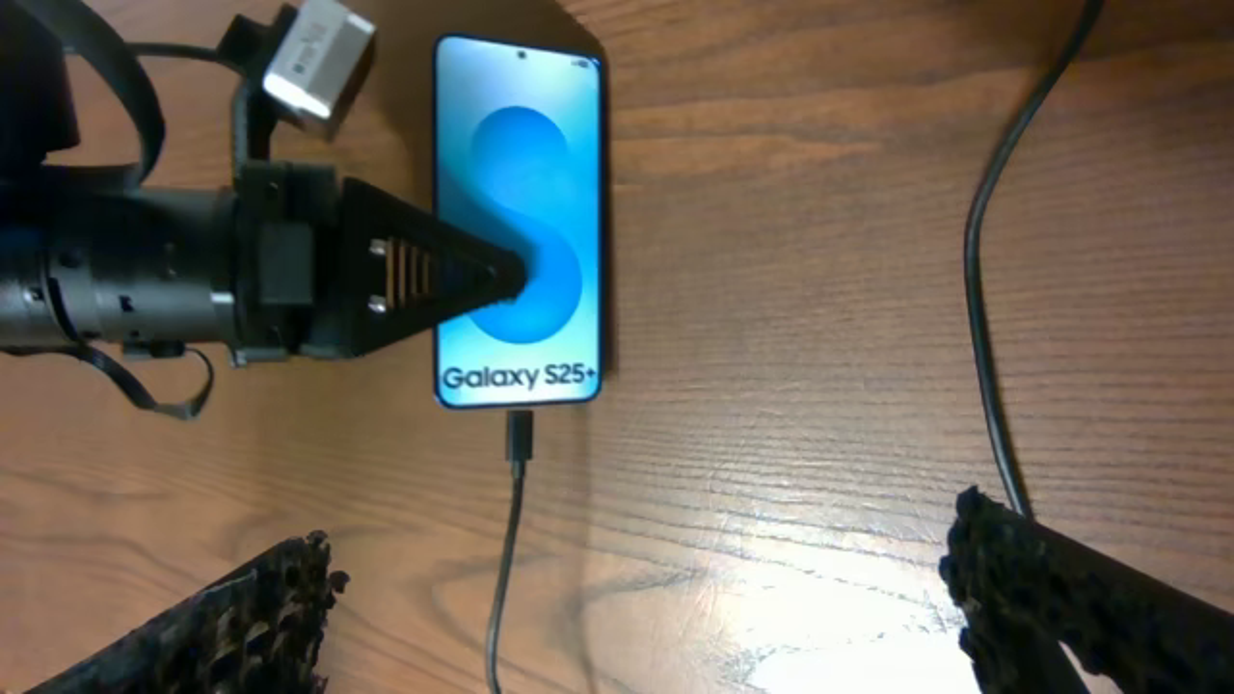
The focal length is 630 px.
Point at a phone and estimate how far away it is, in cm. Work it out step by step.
Pixel: (521, 147)
Opposite edges: (520, 47), (520, 403)
Size in pixels = 403 - 47 = 356 px
Physical size: about 15.5 cm
Distance from the camera = focal length * physical size / size in pixels = 630 * 15.5 / 356 = 27.4 cm
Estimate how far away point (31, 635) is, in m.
0.66
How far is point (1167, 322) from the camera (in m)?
0.20
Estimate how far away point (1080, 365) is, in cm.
21.2
